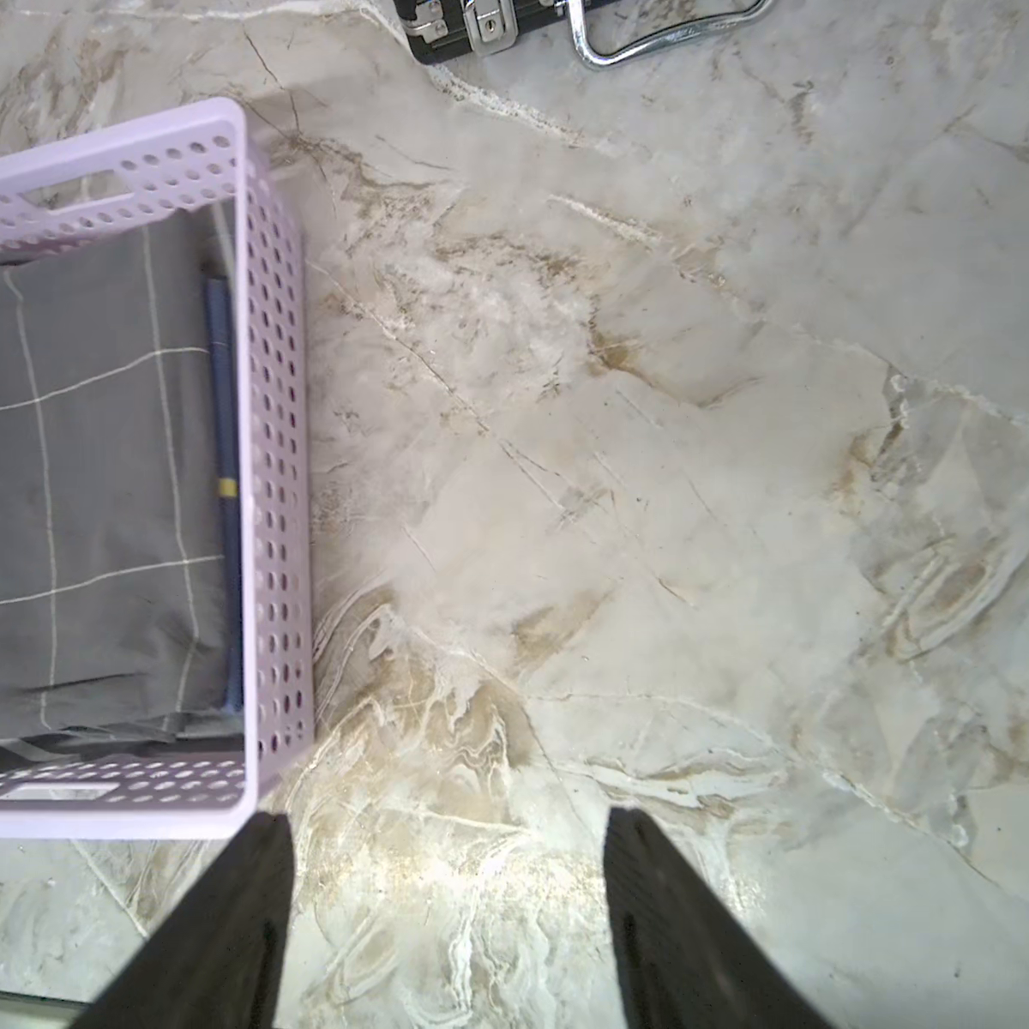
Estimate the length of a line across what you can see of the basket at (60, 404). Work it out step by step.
Actual size ≈ 33.3 cm
Edge pixels: (60, 141), (60, 837)
Size in pixels = 837 - 141 = 696 px
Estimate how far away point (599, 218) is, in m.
0.322
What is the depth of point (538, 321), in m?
0.325
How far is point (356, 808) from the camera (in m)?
0.321
